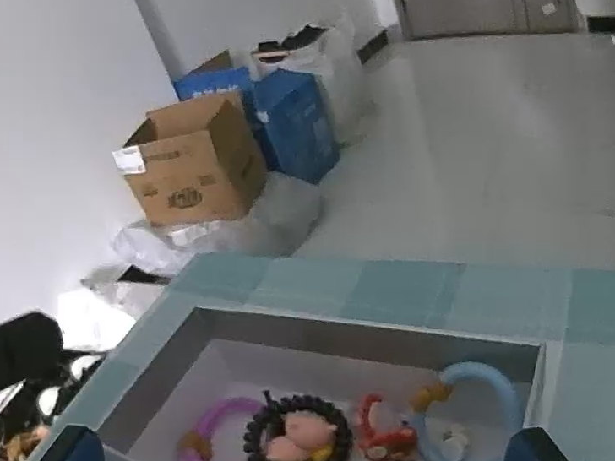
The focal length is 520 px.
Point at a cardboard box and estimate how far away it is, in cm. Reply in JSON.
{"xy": [192, 165], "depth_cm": 104.3}
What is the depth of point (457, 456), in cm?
22.2
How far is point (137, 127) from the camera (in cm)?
118.6
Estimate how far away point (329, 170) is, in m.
1.424
